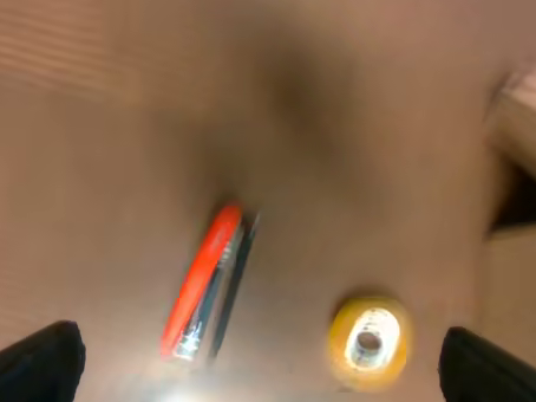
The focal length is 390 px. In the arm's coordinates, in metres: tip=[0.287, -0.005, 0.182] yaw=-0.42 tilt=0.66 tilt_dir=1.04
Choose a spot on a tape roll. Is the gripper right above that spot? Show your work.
Tape roll: pixel (371, 331)
Spot straight below the gripper: (232, 306)
Gap right in the image ≈ 0.105 m
Gap up in the image ≈ -0.017 m
Image right, in the arm's axes = (cos(yaw), sin(yaw)) = (cos(-0.42), sin(-0.42)) = (0.913, -0.408)
Image up, in the arm's axes = (-sin(yaw), cos(yaw)) = (0.408, 0.913)
Move = gap right * image right + gap up * image up = 0.105 * (0.913, -0.408) + (-0.017) * (0.408, 0.913) = (0.089, -0.058) m
Goal = tip + move = (0.287, -0.005) + (0.089, -0.058) = (0.376, -0.063) m
Length of the move = sqrt(0.089^2 + (-0.058)^2) = 0.106 m
Lined up (within 0.02 m)? 0.106 >= 0.02, so no
